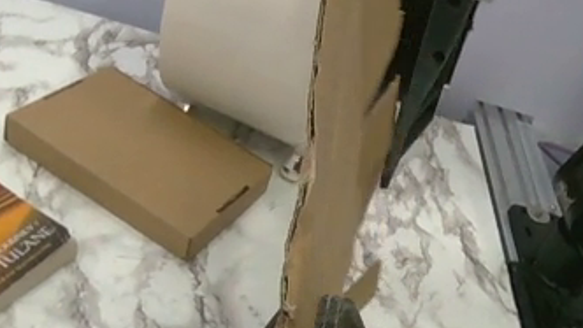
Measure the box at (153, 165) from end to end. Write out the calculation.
Physical size ≈ 20.6 cm
Opposite edges: (48, 96), (236, 219)
Size in the image = √((236 − 48)² + (219 − 96)²) = 225 px
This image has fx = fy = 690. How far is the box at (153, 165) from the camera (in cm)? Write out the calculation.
Depth = focal length × physical size / size in the image = 690 × 20.6 / 225 = 63.2 cm
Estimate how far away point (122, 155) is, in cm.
60.7
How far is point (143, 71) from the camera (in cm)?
75.7
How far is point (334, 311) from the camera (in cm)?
13.1
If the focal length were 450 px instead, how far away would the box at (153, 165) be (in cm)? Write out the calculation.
Depth = focal length × physical size / size in the image = 450 × 20.6 / 225 = 41.2 cm
